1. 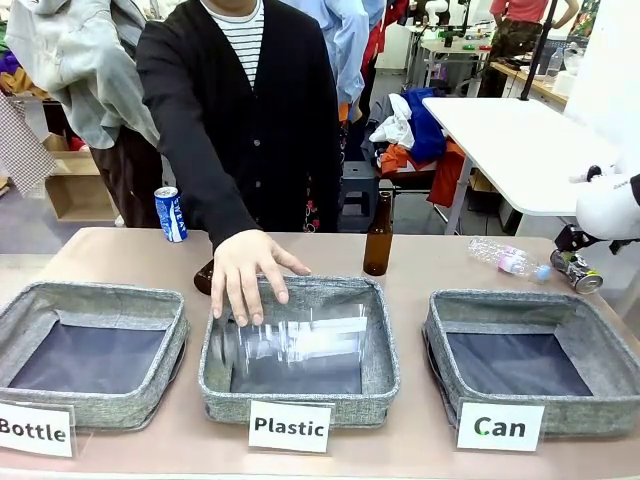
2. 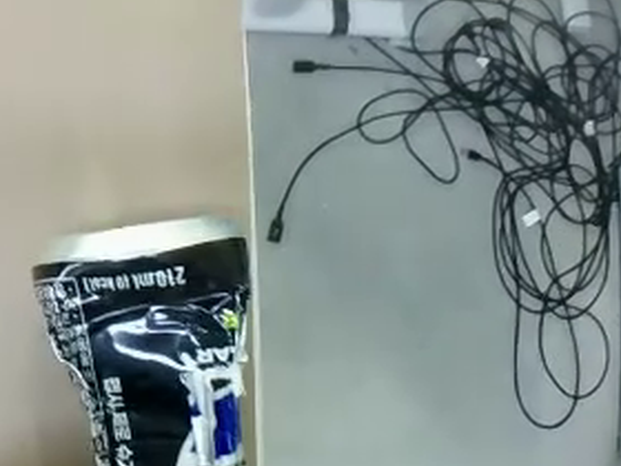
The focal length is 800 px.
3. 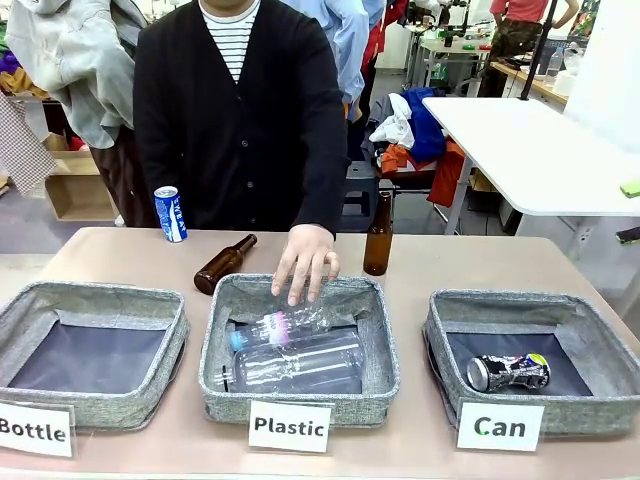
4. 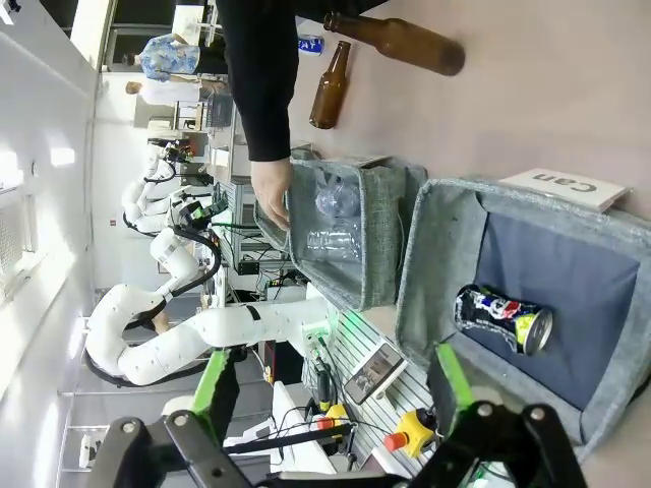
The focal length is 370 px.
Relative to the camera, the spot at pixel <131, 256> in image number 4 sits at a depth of 19 feet.
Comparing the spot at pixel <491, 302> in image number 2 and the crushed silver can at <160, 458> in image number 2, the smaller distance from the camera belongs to the crushed silver can at <160, 458> in image number 2.
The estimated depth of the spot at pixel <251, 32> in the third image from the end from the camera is 4 feet.
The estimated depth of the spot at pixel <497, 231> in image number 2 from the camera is 4 feet.
